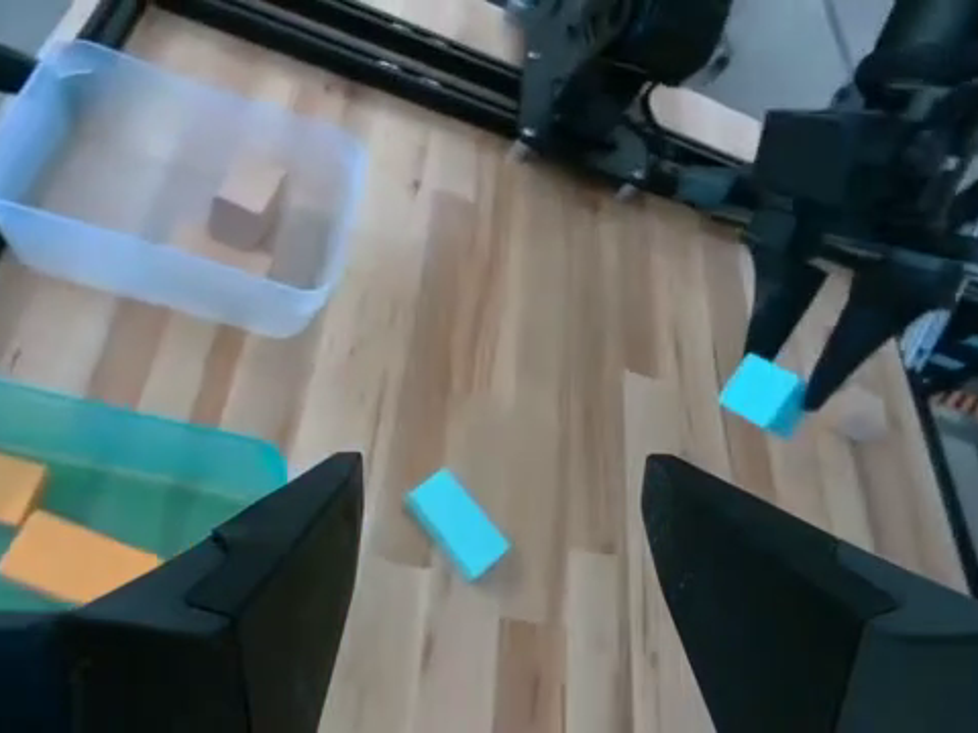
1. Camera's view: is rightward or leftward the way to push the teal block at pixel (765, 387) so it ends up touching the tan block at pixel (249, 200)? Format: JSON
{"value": "leftward"}
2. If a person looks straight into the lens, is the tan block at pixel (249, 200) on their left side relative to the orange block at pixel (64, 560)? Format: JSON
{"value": "yes"}
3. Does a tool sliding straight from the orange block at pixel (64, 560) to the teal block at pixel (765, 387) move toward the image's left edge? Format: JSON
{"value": "no"}
